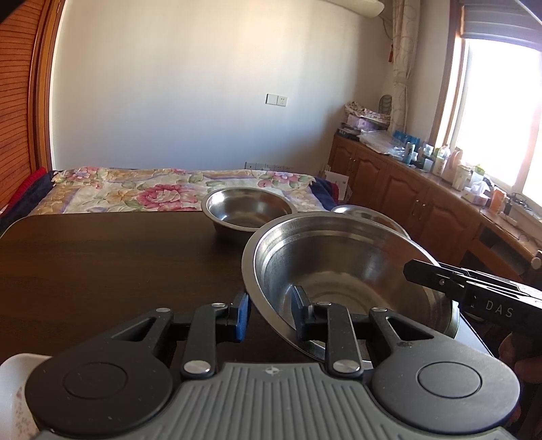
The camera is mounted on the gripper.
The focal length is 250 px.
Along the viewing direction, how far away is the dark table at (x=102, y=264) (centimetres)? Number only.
24.9
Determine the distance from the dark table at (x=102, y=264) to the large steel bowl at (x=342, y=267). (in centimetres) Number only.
27.1
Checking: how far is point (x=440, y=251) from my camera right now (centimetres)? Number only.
112.7
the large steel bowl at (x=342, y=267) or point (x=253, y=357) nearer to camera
point (x=253, y=357)
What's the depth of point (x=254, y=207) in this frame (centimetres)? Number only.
37.7
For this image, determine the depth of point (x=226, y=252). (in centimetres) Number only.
31.7
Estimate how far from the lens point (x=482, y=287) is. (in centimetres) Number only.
11.5
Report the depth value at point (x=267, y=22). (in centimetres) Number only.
144.9
